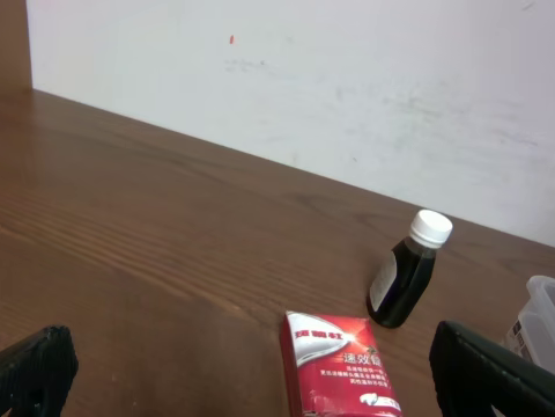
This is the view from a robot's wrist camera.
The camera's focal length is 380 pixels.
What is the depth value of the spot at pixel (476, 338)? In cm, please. Estimated at 8.2 centimeters.
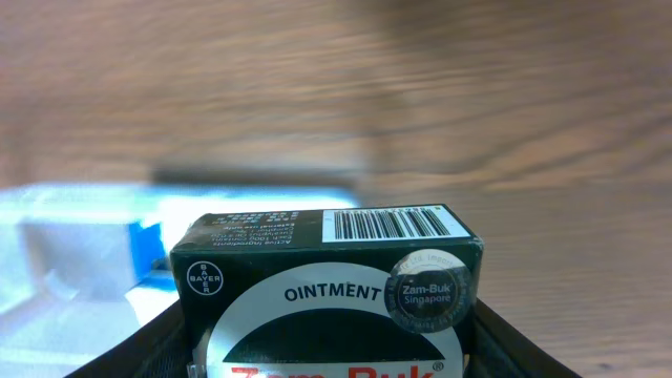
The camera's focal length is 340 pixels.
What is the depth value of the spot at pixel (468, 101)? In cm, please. Estimated at 24.6 centimeters.
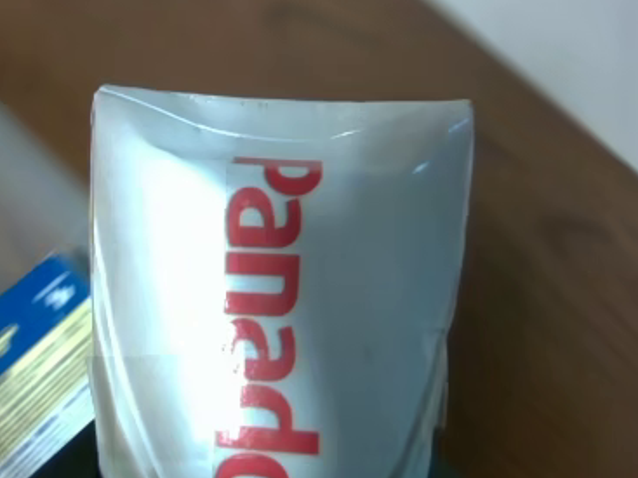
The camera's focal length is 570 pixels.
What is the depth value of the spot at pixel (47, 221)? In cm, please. Estimated at 29.8 centimeters.
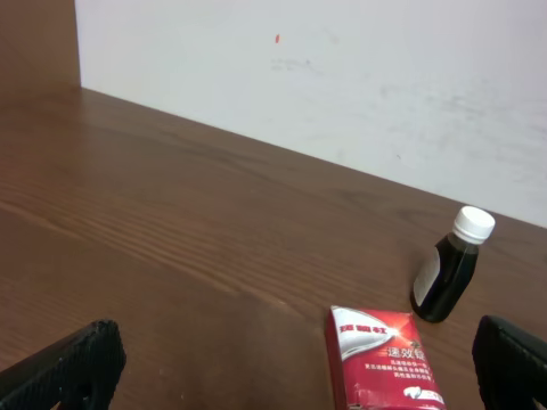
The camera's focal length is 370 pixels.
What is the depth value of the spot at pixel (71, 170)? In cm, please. Estimated at 46.0 centimeters.
